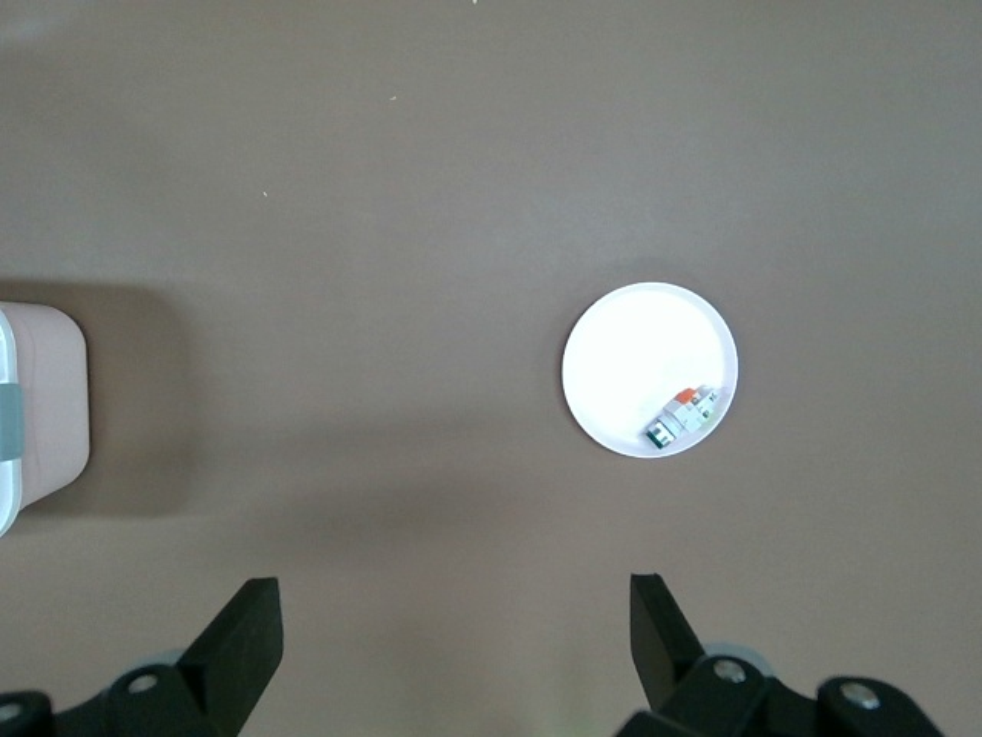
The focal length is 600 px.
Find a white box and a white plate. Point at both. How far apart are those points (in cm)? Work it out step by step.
White box: at (42, 346), depth ≈ 55.2 cm
White plate: at (649, 341), depth ≈ 63.0 cm
Offset in the image plane ≈ 58.9 cm
Depth offset = 63.0 - 55.2 = 7.8 cm
Total distance = √(offset in the image plane² + depth offset²) = √(58.9² + 7.8²) = 59.4 cm
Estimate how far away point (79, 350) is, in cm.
61.6
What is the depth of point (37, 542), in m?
0.66
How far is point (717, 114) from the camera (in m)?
0.61
